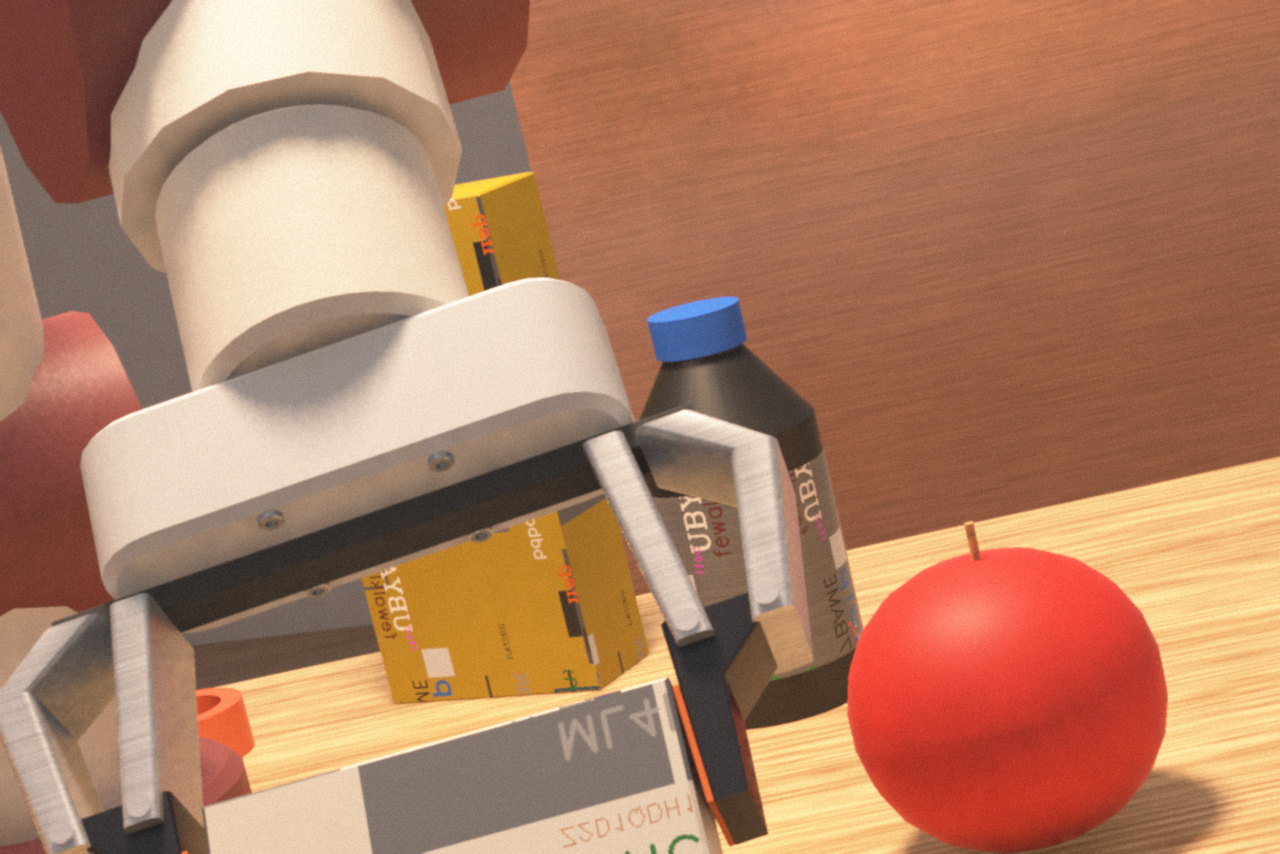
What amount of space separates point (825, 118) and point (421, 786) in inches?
60.28

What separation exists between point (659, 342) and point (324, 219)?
0.363 m

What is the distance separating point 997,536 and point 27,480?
15.82 inches

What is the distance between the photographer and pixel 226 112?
22.53 inches

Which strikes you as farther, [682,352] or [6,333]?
[682,352]

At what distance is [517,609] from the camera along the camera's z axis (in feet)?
3.302

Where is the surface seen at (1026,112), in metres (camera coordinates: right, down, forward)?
(0.269, -0.219, 2.001)

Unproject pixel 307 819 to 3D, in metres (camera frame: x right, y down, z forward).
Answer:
(-0.059, 0.070, 0.511)

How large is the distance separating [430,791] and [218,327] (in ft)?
0.345

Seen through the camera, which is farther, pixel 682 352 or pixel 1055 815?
pixel 682 352

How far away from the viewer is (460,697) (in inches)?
40.51

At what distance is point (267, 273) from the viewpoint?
55.2 cm

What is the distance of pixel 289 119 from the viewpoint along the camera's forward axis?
22.45 inches

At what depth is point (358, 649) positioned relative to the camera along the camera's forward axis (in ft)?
14.452

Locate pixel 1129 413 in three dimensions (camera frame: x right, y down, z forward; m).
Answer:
(0.347, -0.010, 2.041)

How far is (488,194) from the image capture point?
38.21 inches

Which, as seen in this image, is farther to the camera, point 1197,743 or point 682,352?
point 682,352

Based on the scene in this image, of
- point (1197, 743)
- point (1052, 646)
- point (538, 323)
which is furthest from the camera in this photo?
point (1197, 743)

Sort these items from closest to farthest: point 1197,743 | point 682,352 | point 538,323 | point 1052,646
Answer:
point 538,323 < point 1052,646 < point 1197,743 < point 682,352

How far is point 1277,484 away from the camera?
1061mm

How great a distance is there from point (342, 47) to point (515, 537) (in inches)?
17.22

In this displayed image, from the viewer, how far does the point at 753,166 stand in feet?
6.607
